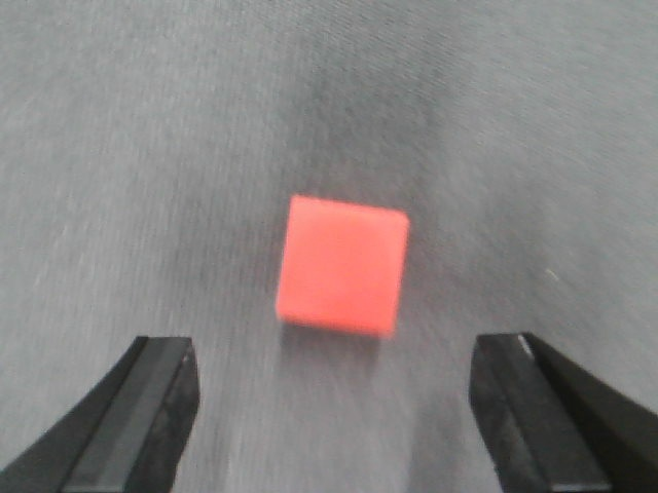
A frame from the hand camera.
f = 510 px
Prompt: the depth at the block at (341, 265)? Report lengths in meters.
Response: 0.145 meters

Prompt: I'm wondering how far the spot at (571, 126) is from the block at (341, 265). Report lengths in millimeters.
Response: 98 millimeters

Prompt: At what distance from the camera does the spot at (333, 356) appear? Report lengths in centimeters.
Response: 17.5 centimeters

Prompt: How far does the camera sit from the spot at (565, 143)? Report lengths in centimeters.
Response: 17.8 centimeters

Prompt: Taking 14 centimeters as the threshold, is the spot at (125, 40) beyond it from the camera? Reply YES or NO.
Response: YES

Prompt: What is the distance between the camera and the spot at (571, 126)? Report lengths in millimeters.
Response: 178 millimeters

